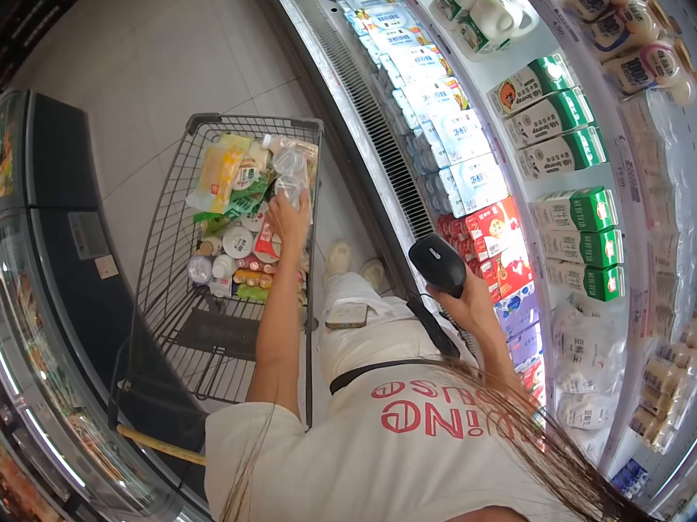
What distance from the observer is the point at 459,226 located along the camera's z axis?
712 millimetres

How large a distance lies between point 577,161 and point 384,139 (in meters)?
0.630

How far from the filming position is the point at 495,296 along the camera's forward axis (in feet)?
2.285

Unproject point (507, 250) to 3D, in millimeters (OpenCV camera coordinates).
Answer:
(443, -30, 691)

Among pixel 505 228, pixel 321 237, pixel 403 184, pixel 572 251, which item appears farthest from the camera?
pixel 321 237

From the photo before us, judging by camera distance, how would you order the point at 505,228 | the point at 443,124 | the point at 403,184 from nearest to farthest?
the point at 443,124, the point at 505,228, the point at 403,184

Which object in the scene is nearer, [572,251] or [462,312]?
[462,312]

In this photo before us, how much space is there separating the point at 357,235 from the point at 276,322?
97.3 cm

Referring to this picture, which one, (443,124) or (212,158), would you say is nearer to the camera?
(443,124)

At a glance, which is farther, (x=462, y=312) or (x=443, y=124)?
(x=443, y=124)

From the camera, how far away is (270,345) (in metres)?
0.401

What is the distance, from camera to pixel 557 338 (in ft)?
1.909

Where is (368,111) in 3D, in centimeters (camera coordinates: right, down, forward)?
(6.5, -50.1, 83.9)

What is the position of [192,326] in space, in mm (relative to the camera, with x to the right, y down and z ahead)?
(-445, 186, 690)

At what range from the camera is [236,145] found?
68.3 centimetres

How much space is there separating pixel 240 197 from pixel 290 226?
0.263m

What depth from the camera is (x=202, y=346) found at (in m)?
0.652

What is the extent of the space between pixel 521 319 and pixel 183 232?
104.2cm

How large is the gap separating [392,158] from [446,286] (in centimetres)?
62.8

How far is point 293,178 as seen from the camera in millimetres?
653

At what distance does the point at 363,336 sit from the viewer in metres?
0.470

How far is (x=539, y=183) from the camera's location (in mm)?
512

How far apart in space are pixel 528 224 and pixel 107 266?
72.17 inches
